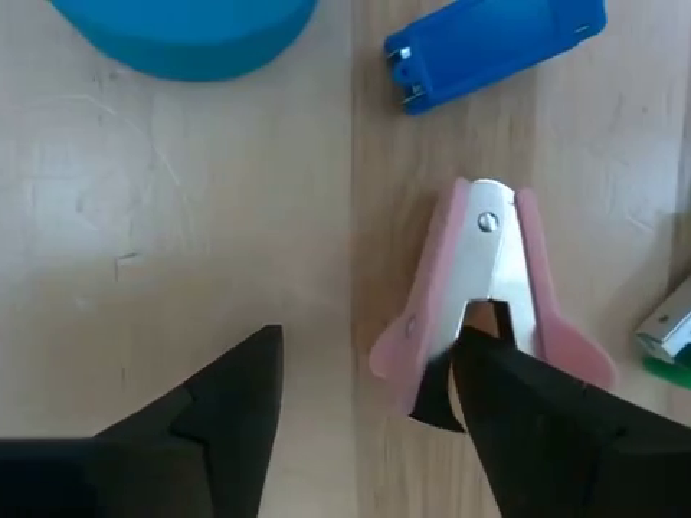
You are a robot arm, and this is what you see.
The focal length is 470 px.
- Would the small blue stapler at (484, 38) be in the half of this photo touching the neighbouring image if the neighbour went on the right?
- yes
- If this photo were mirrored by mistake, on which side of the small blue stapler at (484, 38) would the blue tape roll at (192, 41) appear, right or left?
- right
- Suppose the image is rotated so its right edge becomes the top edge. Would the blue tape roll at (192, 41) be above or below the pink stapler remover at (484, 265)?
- below
